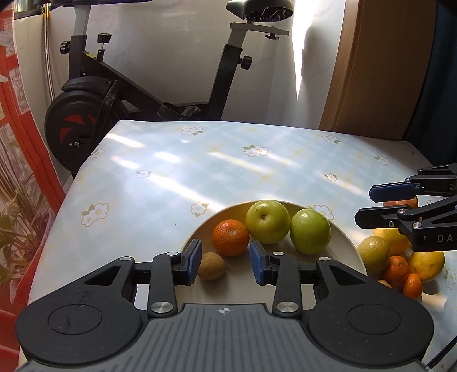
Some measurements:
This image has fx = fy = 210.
Prompt: In the real world, how wide is the mandarin (cm)? Format: JSON
Response: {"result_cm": 3.7}

Prompt: How far from the small brown fruit @ x=210, y=266 is the mandarin @ x=230, y=237 (cm)? Format: JSON
Response: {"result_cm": 3.4}

Prompt: How far away from the viewer does the mandarin sit (cm)? Format: JSON
Response: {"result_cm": 20.3}

Prompt: How far does the camera sit from the beige plate (cm)? Format: JSON
Response: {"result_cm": 21.0}

